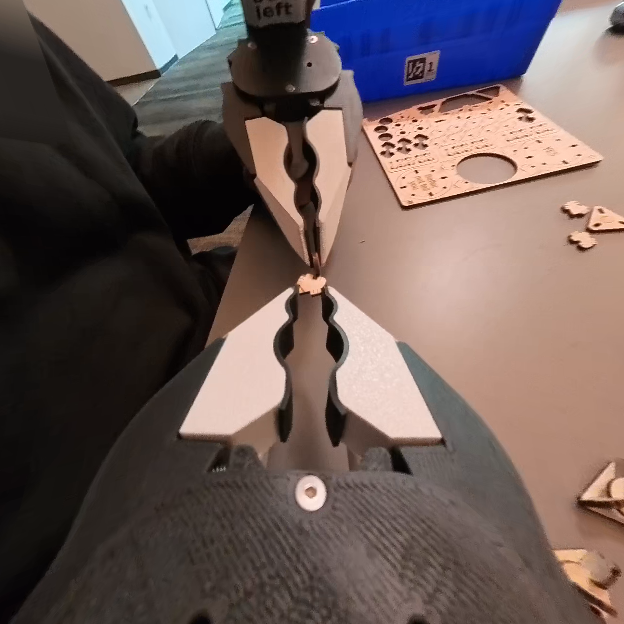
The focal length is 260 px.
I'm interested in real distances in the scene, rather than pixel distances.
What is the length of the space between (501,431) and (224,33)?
5463 mm

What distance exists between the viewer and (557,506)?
0.13 meters

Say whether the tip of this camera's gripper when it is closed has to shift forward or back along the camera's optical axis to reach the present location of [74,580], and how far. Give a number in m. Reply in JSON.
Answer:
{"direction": "back", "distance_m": 0.110}

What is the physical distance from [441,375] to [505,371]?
0.04 meters

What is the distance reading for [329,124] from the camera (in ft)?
0.56

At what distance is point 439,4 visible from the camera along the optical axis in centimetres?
28.7

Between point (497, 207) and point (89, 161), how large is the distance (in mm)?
350

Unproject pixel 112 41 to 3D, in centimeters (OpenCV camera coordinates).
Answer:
(-212.8, -289.6, 279.9)

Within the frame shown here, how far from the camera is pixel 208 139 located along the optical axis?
26.1 centimetres

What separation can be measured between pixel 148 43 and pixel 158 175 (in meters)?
4.16

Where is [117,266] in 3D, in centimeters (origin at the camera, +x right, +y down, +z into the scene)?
(-16.7, -3.9, 22.5)

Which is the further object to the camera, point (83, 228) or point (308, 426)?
point (83, 228)

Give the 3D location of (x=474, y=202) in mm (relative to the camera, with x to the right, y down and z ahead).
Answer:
(152, -102, 244)

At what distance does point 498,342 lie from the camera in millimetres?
176

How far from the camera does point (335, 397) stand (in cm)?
7.4

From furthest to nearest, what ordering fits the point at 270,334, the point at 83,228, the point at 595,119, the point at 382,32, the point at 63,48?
the point at 382,32 > the point at 595,119 > the point at 63,48 > the point at 83,228 > the point at 270,334

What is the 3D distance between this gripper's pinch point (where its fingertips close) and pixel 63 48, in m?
0.32

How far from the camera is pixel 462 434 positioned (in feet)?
0.21

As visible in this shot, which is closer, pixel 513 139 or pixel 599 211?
pixel 599 211

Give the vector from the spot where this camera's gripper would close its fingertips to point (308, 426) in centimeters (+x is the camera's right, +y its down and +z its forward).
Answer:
(-0.2, 8.9, 1.7)

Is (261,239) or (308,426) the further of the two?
(261,239)

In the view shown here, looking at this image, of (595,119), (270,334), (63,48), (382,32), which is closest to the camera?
(270,334)

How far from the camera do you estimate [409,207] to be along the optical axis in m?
0.26

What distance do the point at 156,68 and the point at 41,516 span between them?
4.46m

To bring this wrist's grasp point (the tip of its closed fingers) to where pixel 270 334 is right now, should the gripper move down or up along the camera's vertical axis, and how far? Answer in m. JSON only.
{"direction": "down", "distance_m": 0.023}

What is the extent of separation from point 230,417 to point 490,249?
0.24 m

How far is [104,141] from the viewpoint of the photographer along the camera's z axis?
0.22 meters
